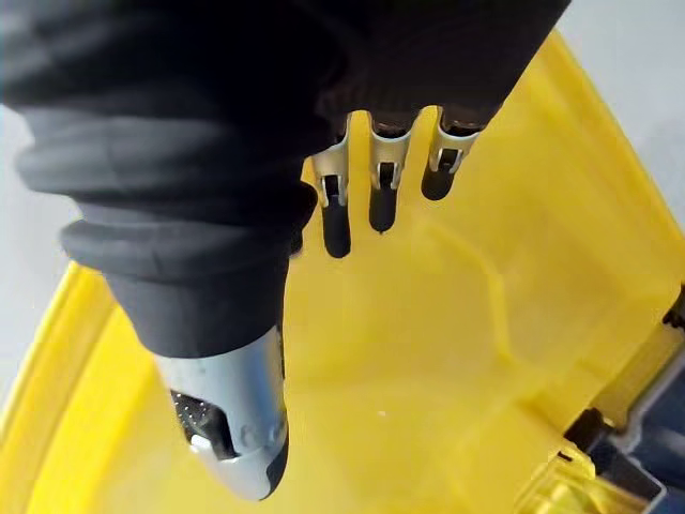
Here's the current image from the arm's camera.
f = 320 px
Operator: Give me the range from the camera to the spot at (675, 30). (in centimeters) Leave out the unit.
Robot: 20.5
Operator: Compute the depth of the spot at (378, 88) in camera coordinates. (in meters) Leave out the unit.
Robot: 0.063
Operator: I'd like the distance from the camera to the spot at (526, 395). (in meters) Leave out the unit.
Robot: 0.260
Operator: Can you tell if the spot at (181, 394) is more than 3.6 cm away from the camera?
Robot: yes
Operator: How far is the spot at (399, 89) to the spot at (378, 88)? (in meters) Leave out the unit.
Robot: 0.005
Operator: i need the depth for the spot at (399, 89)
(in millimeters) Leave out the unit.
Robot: 64
